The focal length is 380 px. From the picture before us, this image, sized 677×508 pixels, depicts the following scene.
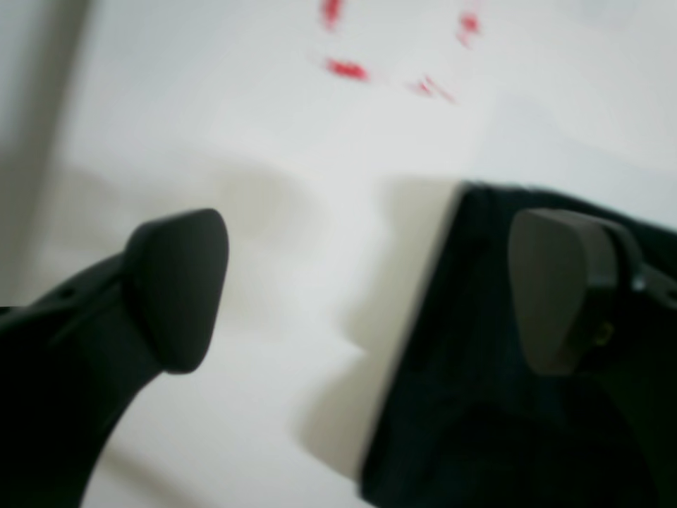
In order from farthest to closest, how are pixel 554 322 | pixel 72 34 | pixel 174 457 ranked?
pixel 72 34
pixel 174 457
pixel 554 322

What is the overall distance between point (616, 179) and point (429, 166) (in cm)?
8.9

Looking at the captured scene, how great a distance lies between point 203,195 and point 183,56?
8.7 cm

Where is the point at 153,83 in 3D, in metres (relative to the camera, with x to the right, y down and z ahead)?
(-0.110, -0.103, 0.244)

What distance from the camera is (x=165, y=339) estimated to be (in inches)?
3.26

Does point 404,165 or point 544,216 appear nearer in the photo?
point 544,216

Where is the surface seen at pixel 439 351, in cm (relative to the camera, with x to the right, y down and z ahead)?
(4.9, 4.7, 18.1)

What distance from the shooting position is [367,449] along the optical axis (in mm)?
187

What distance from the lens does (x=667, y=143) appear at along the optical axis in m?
0.164

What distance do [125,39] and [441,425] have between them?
29.0 cm

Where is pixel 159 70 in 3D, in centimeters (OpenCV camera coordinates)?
(-10.7, -11.1, 24.3)

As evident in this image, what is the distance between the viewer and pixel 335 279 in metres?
0.201

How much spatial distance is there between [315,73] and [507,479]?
0.228 meters

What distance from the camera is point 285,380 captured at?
20.3 cm

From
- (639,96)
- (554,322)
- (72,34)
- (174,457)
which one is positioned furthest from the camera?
(72,34)

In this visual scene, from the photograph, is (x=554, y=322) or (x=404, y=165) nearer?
(x=554, y=322)

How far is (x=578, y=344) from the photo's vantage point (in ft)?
0.227

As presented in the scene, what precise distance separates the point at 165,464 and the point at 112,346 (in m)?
0.182

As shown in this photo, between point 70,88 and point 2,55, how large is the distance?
7.5 cm

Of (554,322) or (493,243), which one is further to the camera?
(493,243)

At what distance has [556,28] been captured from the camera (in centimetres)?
18.3

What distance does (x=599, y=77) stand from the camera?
6.90 inches

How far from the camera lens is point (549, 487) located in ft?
0.529
